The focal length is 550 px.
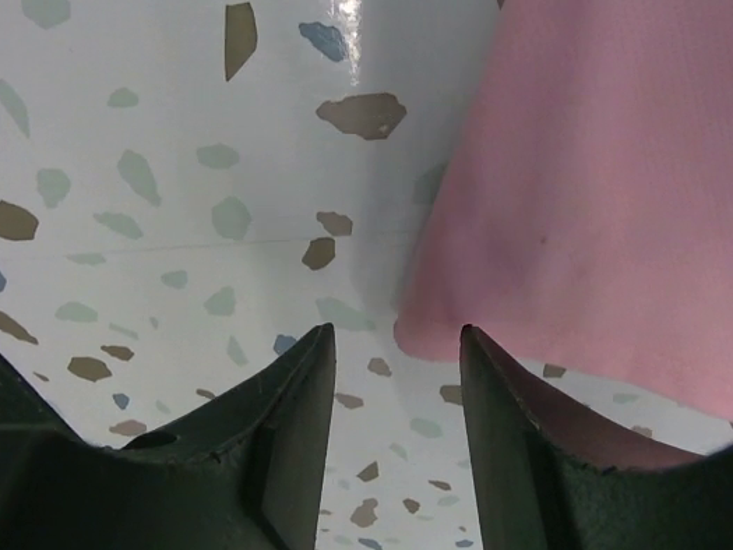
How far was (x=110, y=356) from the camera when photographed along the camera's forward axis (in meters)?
0.214

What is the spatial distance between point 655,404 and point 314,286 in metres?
0.120

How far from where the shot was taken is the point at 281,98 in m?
0.132

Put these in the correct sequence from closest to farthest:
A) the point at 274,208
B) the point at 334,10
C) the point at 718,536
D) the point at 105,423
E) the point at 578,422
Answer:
the point at 718,536
the point at 578,422
the point at 334,10
the point at 274,208
the point at 105,423

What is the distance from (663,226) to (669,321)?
1.37 inches

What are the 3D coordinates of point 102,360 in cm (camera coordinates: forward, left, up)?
(21.6, 10.1, -3.3)

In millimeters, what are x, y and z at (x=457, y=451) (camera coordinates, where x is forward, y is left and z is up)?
(217, -36, -70)

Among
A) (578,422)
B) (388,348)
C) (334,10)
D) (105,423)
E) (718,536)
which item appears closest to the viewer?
(718,536)

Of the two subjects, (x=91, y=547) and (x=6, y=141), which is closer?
(x=91, y=547)

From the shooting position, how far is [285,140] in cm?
13.9

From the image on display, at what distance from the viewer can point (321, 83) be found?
0.127m

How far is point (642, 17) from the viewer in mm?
105

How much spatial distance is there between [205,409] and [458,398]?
12.1cm

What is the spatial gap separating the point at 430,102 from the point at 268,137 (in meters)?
0.042

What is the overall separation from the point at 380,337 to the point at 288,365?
71 millimetres

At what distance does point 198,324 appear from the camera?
0.192m

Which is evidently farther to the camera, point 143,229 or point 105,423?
point 105,423

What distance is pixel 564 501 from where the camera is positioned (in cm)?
5.5

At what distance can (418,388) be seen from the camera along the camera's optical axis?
19.4 centimetres

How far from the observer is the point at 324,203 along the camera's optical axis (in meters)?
0.149

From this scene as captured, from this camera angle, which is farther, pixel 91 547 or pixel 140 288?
pixel 140 288

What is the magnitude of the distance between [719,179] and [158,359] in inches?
7.49

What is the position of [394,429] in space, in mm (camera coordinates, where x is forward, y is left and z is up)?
(214, -11, -60)
